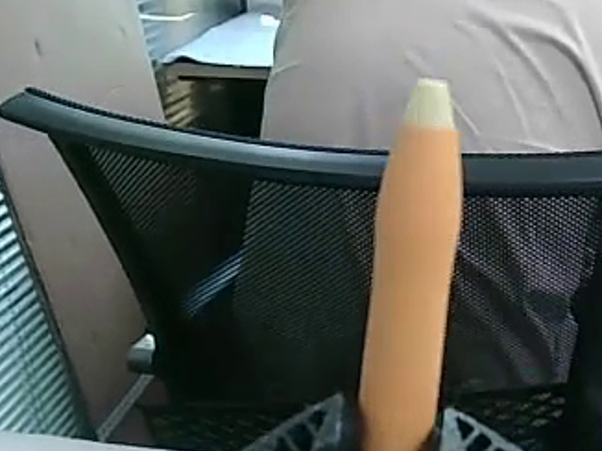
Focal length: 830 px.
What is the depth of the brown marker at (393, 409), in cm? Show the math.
Physical span ≈ 1.2 cm
Edges: (361, 406), (434, 413)
Span in pixels = sqrt((434 - 361)^2 + (413 - 406)^2) = 73 px
Depth = focal length * physical span / span in pixels = 830 * 1.2 / 73 = 13.6 cm
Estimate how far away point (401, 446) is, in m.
0.136
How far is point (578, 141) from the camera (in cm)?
71.4
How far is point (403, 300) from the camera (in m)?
0.132
